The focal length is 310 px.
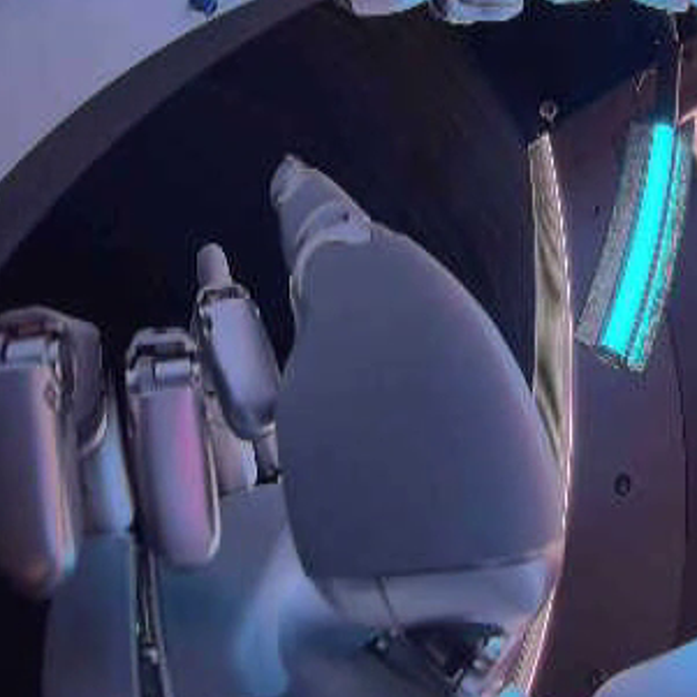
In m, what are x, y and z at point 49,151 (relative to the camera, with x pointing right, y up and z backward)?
(-0.250, 0.126, -0.160)

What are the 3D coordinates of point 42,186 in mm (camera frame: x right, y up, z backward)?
(-270, 107, -173)

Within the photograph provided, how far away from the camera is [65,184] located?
203 mm

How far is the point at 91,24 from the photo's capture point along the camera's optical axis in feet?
0.351

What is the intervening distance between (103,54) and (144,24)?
0.141 ft

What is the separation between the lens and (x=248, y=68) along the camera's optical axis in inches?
14.97

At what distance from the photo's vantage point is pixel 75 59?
0.374ft

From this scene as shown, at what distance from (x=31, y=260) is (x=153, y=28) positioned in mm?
209

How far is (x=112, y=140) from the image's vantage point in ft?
0.769

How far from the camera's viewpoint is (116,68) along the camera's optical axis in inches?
6.29

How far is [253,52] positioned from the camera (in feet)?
1.260

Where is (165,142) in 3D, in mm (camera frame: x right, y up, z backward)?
(-216, 193, -293)

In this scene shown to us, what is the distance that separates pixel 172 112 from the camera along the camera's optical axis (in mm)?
294

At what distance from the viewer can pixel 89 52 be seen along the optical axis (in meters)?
0.122
